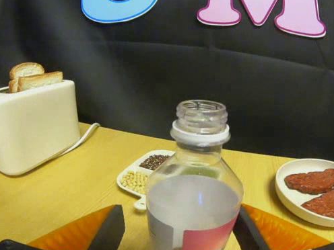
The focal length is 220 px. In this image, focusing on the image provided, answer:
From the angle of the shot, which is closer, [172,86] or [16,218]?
[16,218]

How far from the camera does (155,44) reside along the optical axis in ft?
1.782

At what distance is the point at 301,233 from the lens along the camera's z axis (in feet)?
0.299

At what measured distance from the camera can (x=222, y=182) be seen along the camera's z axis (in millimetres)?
111

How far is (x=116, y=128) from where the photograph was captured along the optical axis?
65.6 centimetres

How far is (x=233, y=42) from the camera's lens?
489 mm

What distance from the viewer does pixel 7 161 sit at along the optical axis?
31.1 centimetres

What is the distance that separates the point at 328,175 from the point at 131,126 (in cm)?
52.4

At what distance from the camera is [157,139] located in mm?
523

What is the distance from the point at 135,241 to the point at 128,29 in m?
0.565

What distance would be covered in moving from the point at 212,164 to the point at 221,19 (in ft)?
1.636

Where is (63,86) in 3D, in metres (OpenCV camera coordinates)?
(-0.209, -0.087, 0.404)

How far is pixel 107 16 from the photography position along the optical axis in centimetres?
55.3

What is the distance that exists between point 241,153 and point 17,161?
17.55 inches

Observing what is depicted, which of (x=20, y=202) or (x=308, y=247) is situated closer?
(x=308, y=247)

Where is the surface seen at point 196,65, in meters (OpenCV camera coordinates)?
(0.072, -0.170, 0.533)

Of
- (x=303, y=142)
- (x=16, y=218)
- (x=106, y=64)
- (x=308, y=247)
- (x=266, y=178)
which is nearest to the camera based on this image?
(x=308, y=247)
